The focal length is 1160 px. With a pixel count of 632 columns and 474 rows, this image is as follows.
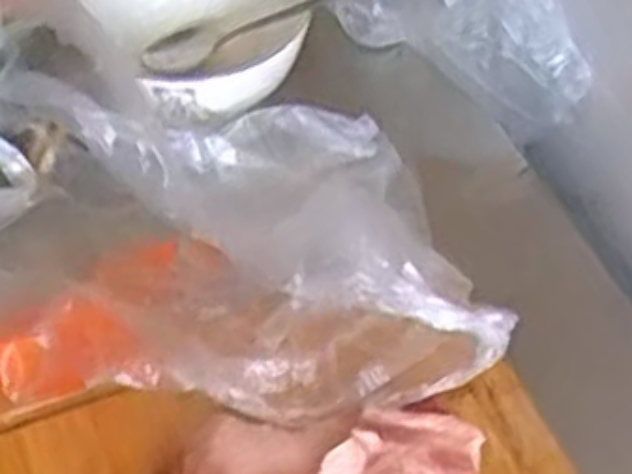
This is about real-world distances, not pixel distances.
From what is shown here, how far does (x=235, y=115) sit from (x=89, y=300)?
166 millimetres

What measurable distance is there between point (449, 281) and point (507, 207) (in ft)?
0.501

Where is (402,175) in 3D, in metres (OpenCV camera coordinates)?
(0.048, -0.034, 0.653)

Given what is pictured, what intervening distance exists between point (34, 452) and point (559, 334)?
314mm

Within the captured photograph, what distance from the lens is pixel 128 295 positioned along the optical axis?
1.882 ft

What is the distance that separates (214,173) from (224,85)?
0.192ft

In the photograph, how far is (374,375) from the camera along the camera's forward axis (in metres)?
0.541

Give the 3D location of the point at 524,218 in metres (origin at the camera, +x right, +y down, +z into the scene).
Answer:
(0.125, -0.011, 0.704)

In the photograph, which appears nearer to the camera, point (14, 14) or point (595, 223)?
point (14, 14)

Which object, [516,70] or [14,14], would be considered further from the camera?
[516,70]

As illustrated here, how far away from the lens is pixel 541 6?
68.1 cm

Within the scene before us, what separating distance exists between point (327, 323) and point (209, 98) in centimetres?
16.9

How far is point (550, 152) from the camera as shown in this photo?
72.3 centimetres

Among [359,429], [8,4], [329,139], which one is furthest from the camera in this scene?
[329,139]

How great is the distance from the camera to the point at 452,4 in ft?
2.254

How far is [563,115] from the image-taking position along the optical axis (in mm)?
712

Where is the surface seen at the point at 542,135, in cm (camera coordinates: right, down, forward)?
(13.8, -6.2, 72.1)

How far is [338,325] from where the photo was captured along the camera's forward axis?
56.7cm

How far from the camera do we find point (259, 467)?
53.2cm

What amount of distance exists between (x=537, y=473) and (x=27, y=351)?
0.248 meters

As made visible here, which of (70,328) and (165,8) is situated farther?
(165,8)

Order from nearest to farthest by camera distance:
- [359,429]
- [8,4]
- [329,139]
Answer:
[359,429] → [8,4] → [329,139]

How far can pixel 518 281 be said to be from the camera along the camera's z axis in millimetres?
701
